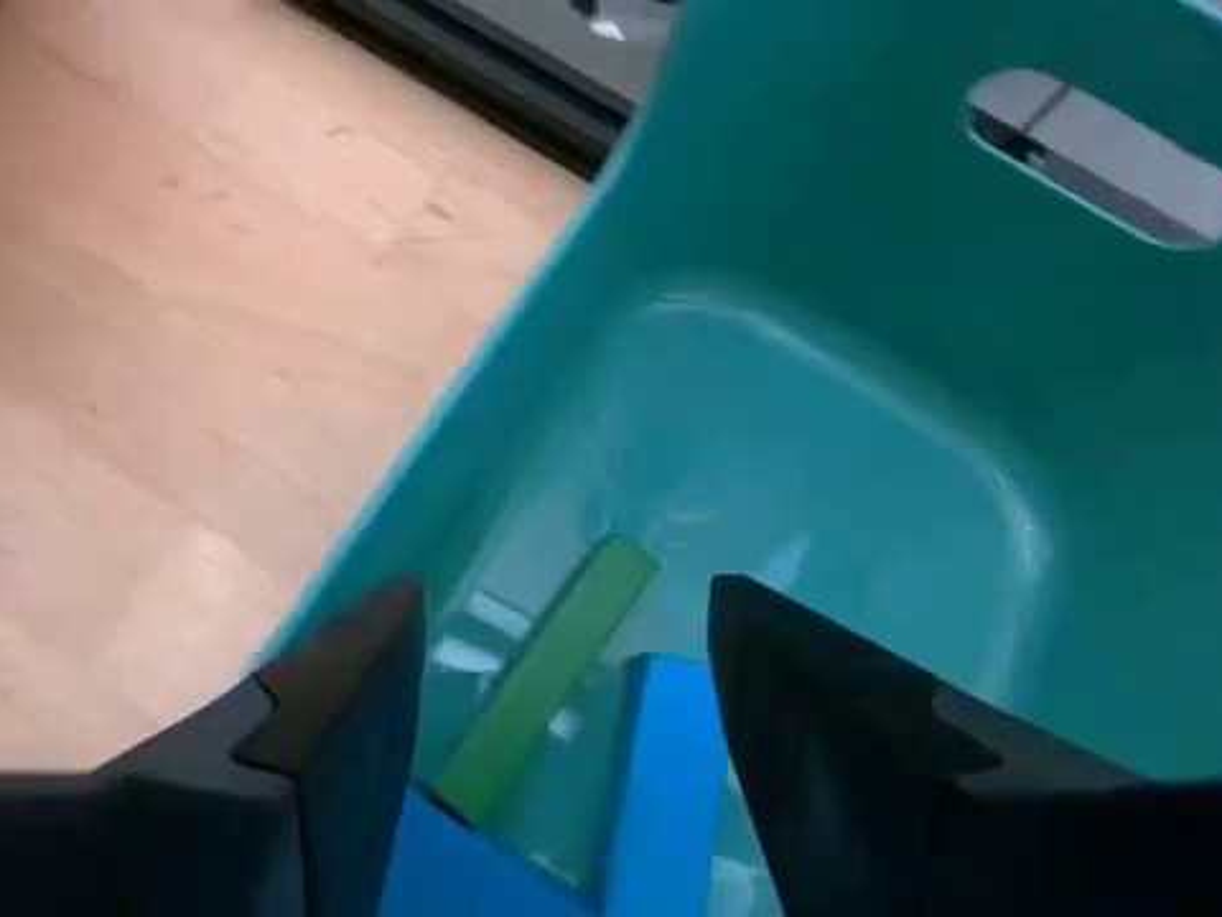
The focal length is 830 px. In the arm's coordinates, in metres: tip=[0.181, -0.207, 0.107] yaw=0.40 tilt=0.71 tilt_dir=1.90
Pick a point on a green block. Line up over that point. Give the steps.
Green block: pixel (546, 676)
Where the gripper would land: (503, 676)
Gap right in the picture ≈ 0.010 m
Gap up in the picture ≈ 0.000 m
Picture right, in the arm's axes = (cos(yaw), sin(yaw)) = (cos(0.40), sin(0.40)) = (0.921, 0.389)
Picture up, in the arm's axes = (-sin(yaw), cos(yaw)) = (-0.389, 0.921)
Move = gap right · picture right + gap up · picture up = 0.010 · (0.921, 0.389) + 0.000 · (-0.389, 0.921) = (0.009, 0.004) m
Goal = tip + move = (0.181, -0.207) + (0.009, 0.004) = (0.190, -0.203) m
Distance to move = √(0.009² + 0.004²) = 0.010 m
Already lined up (within 0.02 m)? 0.010 < 0.02, so yes
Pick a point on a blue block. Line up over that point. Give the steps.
Blue block: pixel (673, 762)
Where the gripper would land: (503, 676)
Gap right in the picture ≈ 0.039 m
Gap up in the picture ≈ -0.020 m
Picture right, in the arm's axes = (cos(yaw), sin(yaw)) = (cos(0.40), sin(0.40)) = (0.921, 0.389)
Picture up, in the arm's axes = (-sin(yaw), cos(yaw)) = (-0.389, 0.921)
Move = gap right · picture right + gap up · picture up = 0.039 · (0.921, 0.389) + (-0.020) · (-0.389, 0.921) = (0.044, -0.003) m
Goal = tip + move = (0.181, -0.207) + (0.044, -0.003) = (0.225, -0.210) m
Distance to move = √(0.044² + (-0.003)²) = 0.044 m
Already lined up (within 0.02 m)? 0.044 ≥ 0.02, so no
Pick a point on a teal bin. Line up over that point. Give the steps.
Teal bin: pixel (818, 332)
Where the gripper would land: (503, 676)
Gap right in the picture ≈ 0.097 m
Gap up in the picture ≈ 0.103 m
Picture right, in the arm's axes = (cos(yaw), sin(yaw)) = (cos(0.40), sin(0.40)) = (0.921, 0.389)
Picture up, in the arm's axes = (-sin(yaw), cos(yaw)) = (-0.389, 0.921)
Move = gap right · picture right + gap up · picture up = 0.097 · (0.921, 0.389) + 0.103 · (-0.389, 0.921) = (0.049, 0.133) m
Goal = tip + move = (0.181, -0.207) + (0.049, 0.133) = (0.230, -0.074) m
Distance to move = √(0.049² + 0.133²) = 0.142 m
Already lined up (within 0.02 m)? 0.142 ≥ 0.02, so no
